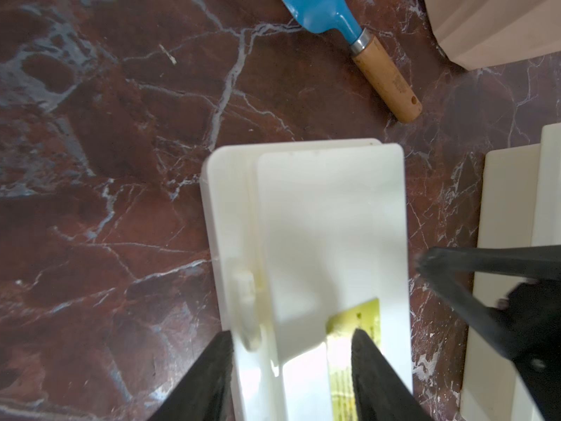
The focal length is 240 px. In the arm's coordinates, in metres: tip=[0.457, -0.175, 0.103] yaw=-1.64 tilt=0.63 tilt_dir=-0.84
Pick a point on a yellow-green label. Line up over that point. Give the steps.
Yellow-green label: pixel (361, 318)
Going straight down, the gripper lands at: (291, 342)
Gap right in the picture: about 0.035 m
Gap up in the picture: about 0.003 m
Picture right, in the arm's axes = (cos(yaw), sin(yaw)) = (cos(-1.64), sin(-1.64)) = (-0.069, -0.998)
Picture up, in the arm's axes = (-sin(yaw), cos(yaw)) = (0.998, -0.069)
Move = gap right * picture right + gap up * picture up = 0.035 * (-0.069, -0.998) + 0.003 * (0.998, -0.069) = (0.001, -0.035) m
New position = tip + move = (0.457, -0.175) + (0.001, -0.035) = (0.458, -0.210) m
Length of the move = sqrt(0.001^2 + (-0.035)^2) = 0.035 m
Already lined up (within 0.02 m)? 0.035 >= 0.02, so no
